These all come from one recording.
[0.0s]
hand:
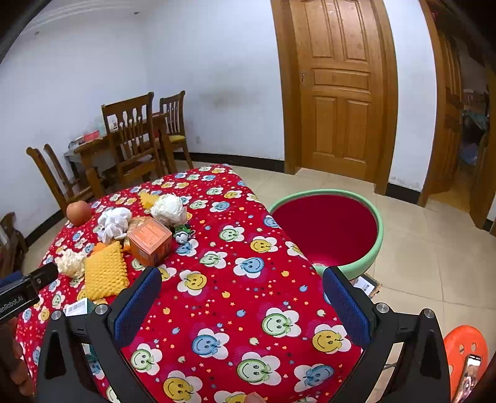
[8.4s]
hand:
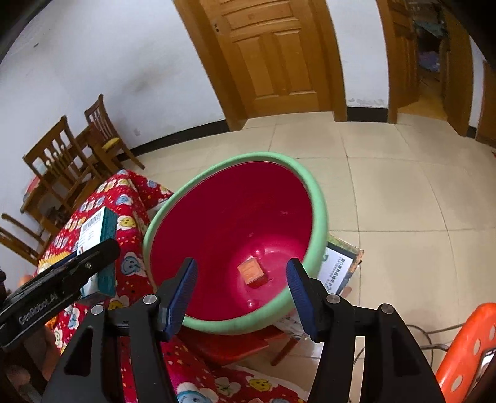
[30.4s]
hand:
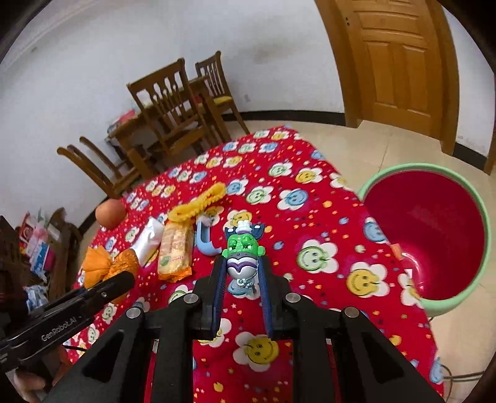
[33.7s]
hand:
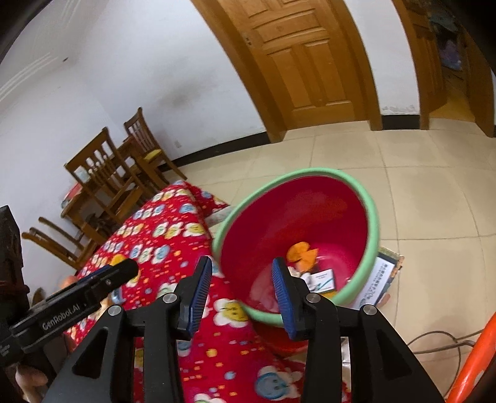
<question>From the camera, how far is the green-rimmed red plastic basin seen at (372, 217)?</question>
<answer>185 millimeters</answer>
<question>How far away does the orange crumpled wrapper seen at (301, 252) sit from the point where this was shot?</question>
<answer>423 millimeters</answer>
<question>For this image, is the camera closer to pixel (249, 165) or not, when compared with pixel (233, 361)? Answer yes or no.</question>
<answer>no</answer>
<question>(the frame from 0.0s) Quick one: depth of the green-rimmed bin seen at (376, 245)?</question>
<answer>266 millimeters</answer>
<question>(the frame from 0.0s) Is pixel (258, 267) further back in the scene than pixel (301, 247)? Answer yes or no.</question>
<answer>no</answer>
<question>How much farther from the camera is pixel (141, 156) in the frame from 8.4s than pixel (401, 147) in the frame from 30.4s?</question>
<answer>1084 millimeters</answer>
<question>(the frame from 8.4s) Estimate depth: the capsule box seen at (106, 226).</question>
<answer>143 millimeters</answer>
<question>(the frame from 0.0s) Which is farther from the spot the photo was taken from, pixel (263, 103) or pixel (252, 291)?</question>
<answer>pixel (263, 103)</answer>
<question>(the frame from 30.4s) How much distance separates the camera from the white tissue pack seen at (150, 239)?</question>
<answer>254 millimeters</answer>
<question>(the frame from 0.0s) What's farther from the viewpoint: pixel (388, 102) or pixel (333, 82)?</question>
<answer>pixel (333, 82)</answer>
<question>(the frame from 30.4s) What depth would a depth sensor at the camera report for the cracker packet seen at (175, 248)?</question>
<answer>217 millimeters</answer>
